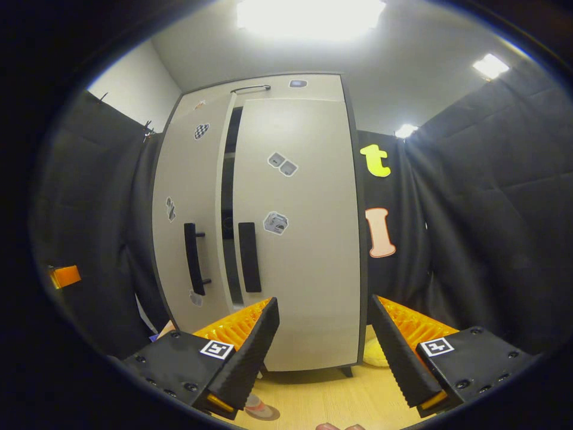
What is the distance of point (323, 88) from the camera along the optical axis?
1.308ft

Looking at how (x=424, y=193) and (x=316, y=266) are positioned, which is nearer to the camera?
(x=316, y=266)

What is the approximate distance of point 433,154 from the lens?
2.727ft

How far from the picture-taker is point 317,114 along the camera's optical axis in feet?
1.268

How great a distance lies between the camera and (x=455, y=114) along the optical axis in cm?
56.7

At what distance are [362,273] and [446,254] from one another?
2.696 ft

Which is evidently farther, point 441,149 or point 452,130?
point 441,149

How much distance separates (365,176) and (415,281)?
0.811 metres

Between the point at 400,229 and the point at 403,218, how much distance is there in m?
0.083

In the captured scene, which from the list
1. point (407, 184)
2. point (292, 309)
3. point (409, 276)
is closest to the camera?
point (292, 309)

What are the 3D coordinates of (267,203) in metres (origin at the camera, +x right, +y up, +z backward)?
(-0.037, 0.024, -0.367)

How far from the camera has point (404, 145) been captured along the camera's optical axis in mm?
1157

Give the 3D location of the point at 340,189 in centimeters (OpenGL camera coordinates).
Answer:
(10.8, 6.0, -36.8)

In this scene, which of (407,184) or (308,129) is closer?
(308,129)

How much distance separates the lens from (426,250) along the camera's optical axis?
908 mm

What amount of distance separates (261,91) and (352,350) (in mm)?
793

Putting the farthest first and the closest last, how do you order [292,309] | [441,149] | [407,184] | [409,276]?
[407,184] > [409,276] > [441,149] > [292,309]

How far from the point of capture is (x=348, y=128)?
38.1 centimetres

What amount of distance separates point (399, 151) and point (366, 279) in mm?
1264

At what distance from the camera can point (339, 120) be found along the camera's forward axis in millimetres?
384

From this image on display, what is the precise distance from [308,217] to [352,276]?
0.545 ft

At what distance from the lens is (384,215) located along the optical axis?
3.313ft

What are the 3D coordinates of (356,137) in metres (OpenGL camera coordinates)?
(0.151, 0.204, -0.377)
